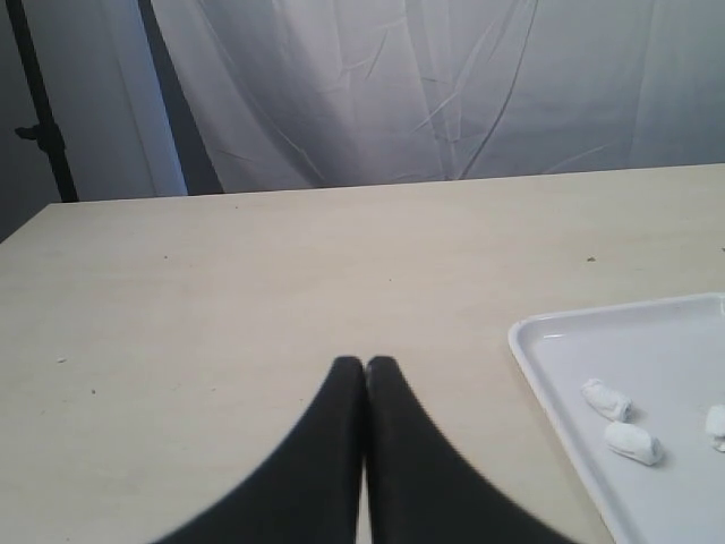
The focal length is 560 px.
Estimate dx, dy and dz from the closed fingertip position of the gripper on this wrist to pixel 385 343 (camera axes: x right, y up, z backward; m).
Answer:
(0.017, -0.041, -0.299)

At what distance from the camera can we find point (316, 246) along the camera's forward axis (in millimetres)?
558

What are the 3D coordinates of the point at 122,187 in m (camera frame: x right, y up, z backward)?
(-0.391, 0.096, -0.922)

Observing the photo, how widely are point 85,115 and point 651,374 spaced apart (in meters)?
0.83

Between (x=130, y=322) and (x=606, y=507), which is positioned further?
(x=130, y=322)

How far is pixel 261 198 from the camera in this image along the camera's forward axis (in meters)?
0.67

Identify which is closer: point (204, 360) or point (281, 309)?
point (204, 360)

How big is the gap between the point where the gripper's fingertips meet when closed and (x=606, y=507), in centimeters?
22.4

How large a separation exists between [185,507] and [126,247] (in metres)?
0.34

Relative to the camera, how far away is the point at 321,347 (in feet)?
1.37

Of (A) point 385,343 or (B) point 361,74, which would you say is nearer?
(A) point 385,343

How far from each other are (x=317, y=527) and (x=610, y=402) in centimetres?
33.0

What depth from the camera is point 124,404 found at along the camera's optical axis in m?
0.38

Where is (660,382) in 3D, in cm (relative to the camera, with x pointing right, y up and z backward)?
(19.3, -8.8, -36.2)

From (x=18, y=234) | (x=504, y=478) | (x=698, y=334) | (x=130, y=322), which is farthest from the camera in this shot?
(x=18, y=234)

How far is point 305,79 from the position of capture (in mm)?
774

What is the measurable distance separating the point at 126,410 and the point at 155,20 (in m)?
0.60

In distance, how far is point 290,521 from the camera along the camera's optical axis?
2.43 inches

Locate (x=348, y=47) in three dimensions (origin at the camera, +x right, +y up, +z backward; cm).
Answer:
(-1.7, 26.3, -73.9)

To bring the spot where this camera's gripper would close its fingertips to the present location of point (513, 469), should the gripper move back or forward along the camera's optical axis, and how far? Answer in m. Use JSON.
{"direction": "forward", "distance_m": 0.195}

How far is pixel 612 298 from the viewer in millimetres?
451

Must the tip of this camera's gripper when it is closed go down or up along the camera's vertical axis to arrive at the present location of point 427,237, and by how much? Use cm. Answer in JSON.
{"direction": "up", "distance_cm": 4.1}

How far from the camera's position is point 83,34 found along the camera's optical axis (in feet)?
2.60

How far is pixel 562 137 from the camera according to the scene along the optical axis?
0.79 m

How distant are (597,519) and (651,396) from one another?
10.1 centimetres

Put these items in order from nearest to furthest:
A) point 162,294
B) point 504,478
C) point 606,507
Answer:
point 606,507 → point 504,478 → point 162,294

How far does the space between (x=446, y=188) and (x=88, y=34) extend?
1.811 ft
